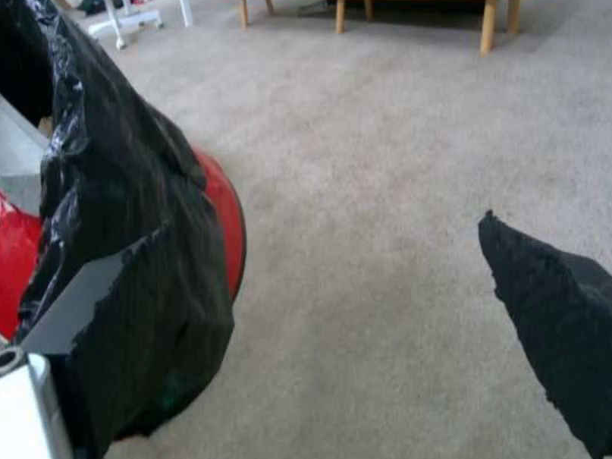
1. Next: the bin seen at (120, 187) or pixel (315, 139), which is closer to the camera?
The bin seen at (120, 187).
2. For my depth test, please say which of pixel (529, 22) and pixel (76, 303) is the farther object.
Pixel (529, 22).
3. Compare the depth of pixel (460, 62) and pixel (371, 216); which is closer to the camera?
Pixel (371, 216).
